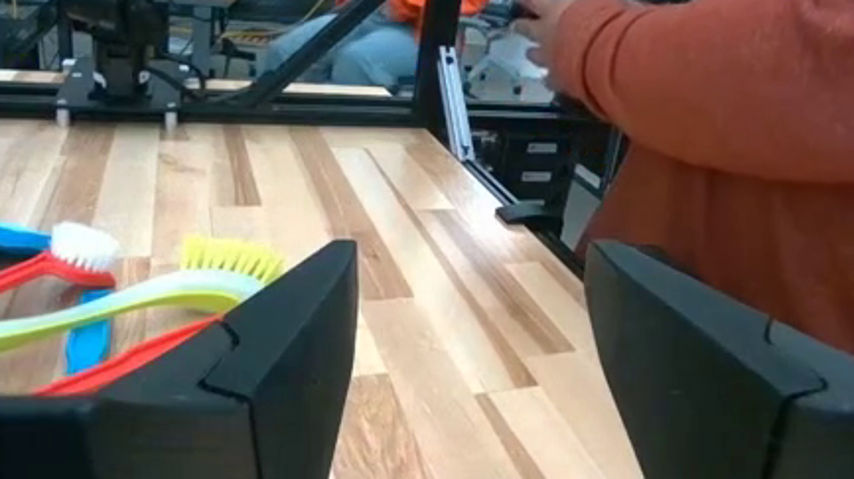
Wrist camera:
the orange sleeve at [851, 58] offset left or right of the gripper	21.2 cm to the right
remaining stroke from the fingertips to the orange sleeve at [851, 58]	23.0 cm
